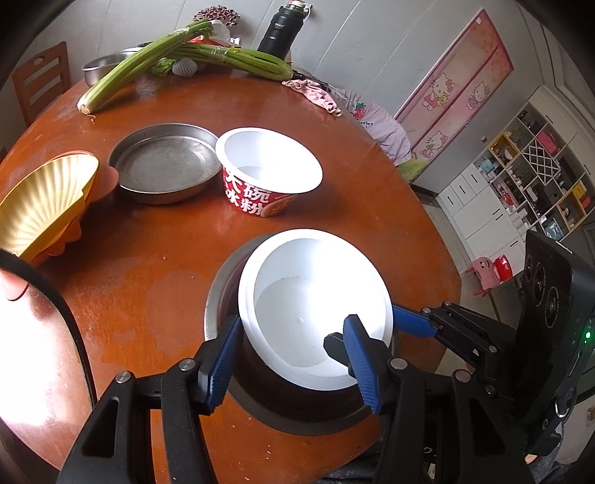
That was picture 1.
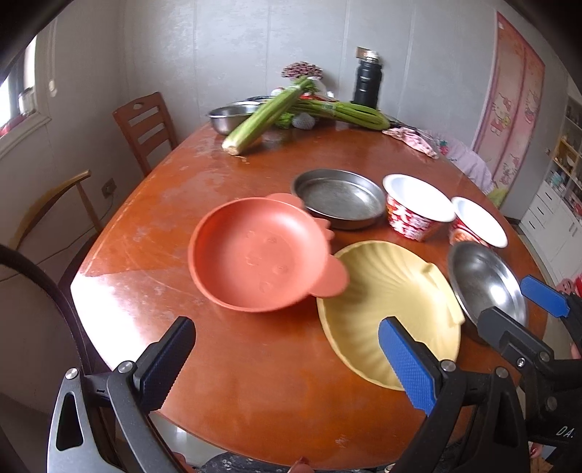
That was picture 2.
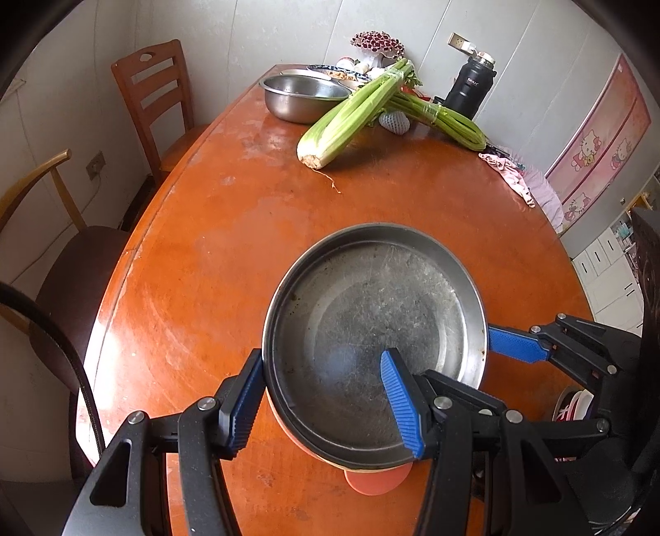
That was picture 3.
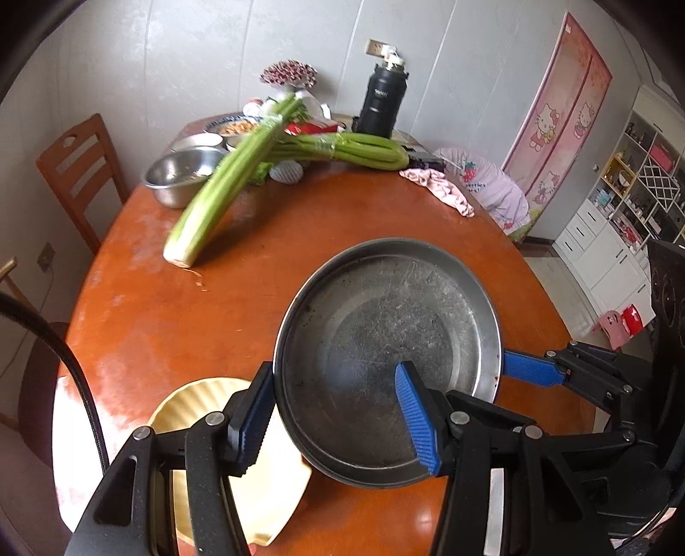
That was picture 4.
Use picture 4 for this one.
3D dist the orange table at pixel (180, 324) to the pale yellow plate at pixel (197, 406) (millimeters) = 109
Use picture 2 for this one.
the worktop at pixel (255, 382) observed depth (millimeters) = 153
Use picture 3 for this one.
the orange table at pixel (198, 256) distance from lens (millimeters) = 204
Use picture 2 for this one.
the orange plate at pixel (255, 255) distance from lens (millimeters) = 236
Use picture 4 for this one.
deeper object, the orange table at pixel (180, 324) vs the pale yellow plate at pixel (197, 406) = orange table
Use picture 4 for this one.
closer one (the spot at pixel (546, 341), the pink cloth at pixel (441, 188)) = spot at pixel (546, 341)
